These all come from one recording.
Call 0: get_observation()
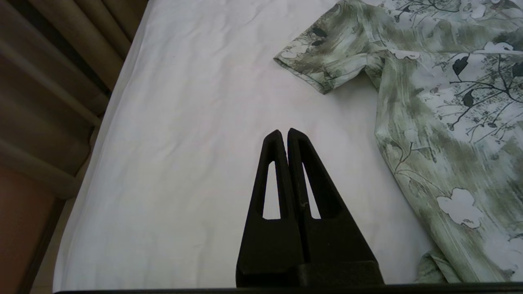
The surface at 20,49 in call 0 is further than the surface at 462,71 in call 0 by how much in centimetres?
From the viewpoint, the surface at 20,49 in call 0 is farther than the surface at 462,71 in call 0 by approximately 68.8cm.
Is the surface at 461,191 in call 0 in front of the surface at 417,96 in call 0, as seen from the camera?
Yes.
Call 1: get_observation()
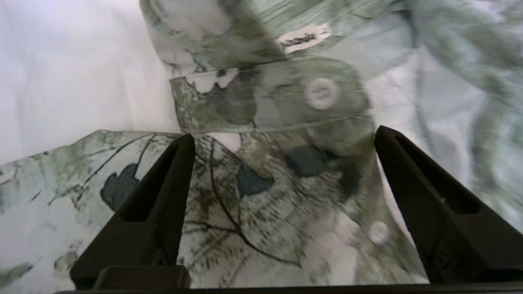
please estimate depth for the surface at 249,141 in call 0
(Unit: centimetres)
In camera coordinates, the surface at 249,141 in call 0 has a depth of 36.2cm.
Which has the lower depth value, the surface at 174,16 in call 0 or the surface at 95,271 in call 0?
Between the surface at 174,16 in call 0 and the surface at 95,271 in call 0, the lens is nearest to the surface at 95,271 in call 0.
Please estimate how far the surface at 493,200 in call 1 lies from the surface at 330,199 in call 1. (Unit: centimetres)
The distance separating the surface at 493,200 in call 1 and the surface at 330,199 in call 1 is roughly 12.0cm.
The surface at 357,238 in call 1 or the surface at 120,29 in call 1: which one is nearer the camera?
Weighing the surface at 357,238 in call 1 against the surface at 120,29 in call 1 for camera distance, the nearer is the surface at 357,238 in call 1.
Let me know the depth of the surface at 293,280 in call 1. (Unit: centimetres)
The camera depth at the surface at 293,280 in call 1 is 14.2cm.
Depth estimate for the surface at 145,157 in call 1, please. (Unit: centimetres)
Along the camera's viewing axis, the surface at 145,157 in call 1 is 14.4cm out.
